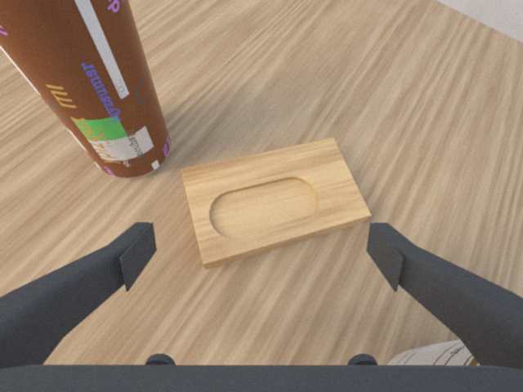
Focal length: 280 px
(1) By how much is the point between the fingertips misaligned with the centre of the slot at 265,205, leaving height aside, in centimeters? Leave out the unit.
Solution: 4
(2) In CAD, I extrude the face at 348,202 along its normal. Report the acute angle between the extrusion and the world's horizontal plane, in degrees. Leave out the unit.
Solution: 90
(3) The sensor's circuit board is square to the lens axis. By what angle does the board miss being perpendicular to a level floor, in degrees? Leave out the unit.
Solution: 65
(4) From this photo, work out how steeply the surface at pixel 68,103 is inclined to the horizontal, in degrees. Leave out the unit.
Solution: 90
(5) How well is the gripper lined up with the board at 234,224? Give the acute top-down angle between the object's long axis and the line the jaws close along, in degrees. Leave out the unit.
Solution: 18
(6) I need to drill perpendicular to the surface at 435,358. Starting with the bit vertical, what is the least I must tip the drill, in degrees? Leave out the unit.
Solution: 82
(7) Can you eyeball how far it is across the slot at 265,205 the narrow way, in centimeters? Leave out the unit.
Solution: 3
